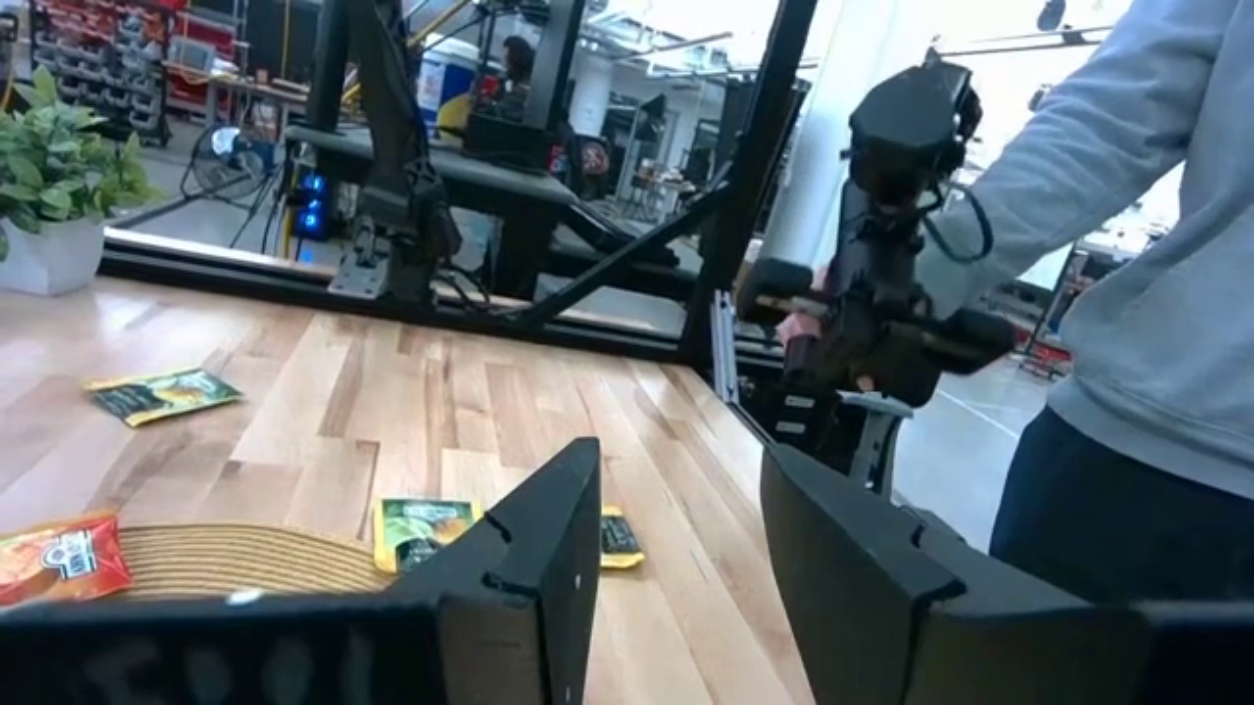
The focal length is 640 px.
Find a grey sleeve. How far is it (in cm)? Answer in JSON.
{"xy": [1100, 143], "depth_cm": 46.0}
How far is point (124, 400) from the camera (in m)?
0.433
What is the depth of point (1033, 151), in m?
0.473
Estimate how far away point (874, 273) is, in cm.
38.9
